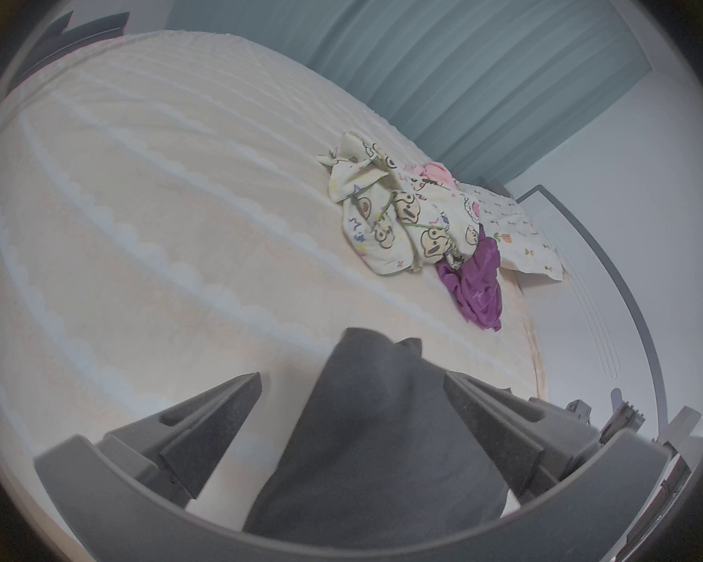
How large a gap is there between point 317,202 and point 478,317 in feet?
1.030

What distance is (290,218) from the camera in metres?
0.177

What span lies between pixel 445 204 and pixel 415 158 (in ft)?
1.784

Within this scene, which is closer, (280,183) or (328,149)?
(280,183)

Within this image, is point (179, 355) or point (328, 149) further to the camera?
point (328, 149)

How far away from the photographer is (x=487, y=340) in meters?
0.327

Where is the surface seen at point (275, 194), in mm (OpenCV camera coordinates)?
(-75, -85, 179)

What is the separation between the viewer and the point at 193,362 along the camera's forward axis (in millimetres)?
89

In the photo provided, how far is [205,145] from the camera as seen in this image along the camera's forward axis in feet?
0.500

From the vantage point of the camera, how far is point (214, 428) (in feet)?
0.165

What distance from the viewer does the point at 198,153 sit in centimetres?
14.4

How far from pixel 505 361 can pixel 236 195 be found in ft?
1.798

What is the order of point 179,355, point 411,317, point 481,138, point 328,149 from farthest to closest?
1. point 481,138
2. point 328,149
3. point 411,317
4. point 179,355

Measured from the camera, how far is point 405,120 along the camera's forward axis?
1069 millimetres

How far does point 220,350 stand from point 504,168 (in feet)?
6.120

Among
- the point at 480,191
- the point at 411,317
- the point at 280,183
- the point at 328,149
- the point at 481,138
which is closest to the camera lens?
the point at 280,183

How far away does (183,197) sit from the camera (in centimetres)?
12.1

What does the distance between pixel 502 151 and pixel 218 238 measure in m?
1.775

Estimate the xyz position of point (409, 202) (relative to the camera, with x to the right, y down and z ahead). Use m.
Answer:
(0.066, -0.091, 0.213)

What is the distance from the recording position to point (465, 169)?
1261 mm

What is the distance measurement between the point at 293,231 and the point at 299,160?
0.421ft

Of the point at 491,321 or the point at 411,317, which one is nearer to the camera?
the point at 411,317

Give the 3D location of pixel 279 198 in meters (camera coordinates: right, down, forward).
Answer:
(-0.071, -0.082, 0.180)
